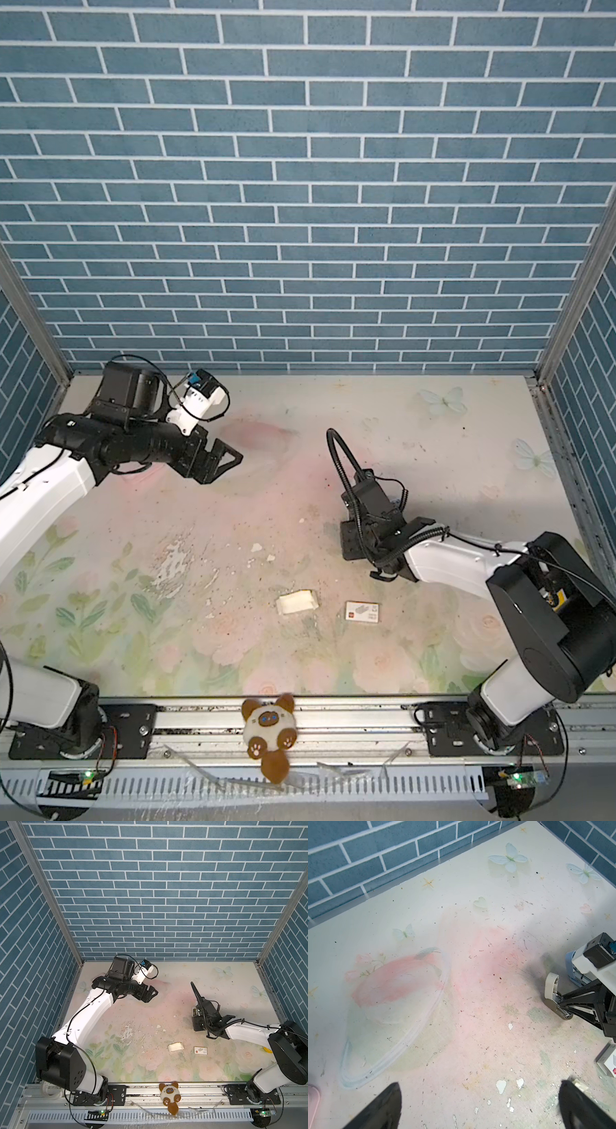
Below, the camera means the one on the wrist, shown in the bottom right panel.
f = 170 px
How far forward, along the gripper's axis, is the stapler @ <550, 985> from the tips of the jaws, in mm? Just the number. 247
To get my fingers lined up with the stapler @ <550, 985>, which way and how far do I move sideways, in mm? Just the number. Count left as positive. -146
